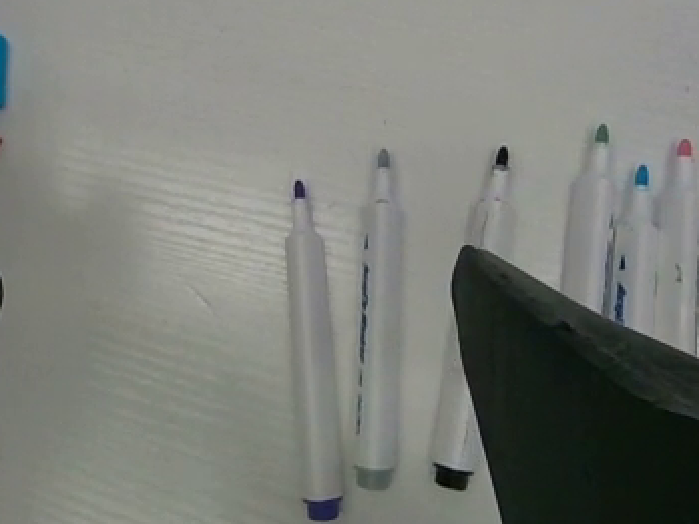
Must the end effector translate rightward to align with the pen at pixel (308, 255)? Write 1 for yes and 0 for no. 1
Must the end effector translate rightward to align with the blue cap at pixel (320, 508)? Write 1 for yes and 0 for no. 1
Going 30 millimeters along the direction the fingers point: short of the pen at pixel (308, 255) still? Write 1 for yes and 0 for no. 1
